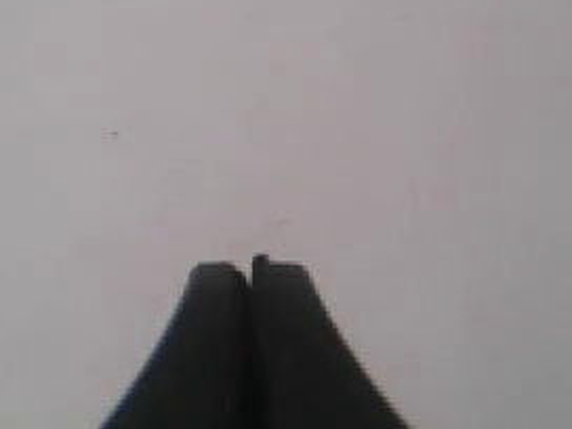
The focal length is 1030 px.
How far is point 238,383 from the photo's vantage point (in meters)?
0.094

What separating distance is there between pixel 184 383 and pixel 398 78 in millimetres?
290

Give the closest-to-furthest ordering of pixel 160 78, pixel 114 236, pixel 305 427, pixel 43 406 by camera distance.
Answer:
pixel 305 427, pixel 43 406, pixel 114 236, pixel 160 78

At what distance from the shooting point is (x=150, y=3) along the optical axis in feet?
1.333

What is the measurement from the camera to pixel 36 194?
33.9 centimetres

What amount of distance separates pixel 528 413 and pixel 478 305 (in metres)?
0.034

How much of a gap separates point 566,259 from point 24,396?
15.8cm

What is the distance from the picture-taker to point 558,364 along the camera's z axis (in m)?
0.288

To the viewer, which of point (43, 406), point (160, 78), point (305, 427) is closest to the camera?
point (305, 427)

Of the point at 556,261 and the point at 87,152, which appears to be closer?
the point at 556,261

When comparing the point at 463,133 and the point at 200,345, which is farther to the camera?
the point at 463,133

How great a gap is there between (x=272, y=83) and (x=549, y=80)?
0.319 feet

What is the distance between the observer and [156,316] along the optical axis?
0.293 meters

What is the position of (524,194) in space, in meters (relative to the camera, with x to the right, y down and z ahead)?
(0.074, -0.007, 0.329)

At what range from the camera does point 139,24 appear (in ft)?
1.304

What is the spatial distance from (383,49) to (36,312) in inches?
6.25

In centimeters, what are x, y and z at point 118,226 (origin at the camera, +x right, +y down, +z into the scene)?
(-5.3, 0.4, 32.9)

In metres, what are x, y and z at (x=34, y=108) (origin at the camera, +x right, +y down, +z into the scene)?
(-0.091, -0.038, 0.368)

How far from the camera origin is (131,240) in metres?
0.324

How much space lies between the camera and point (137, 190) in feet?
1.113

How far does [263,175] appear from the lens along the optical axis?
0.341 meters

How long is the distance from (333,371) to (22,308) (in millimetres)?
229

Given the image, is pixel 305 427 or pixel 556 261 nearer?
pixel 305 427
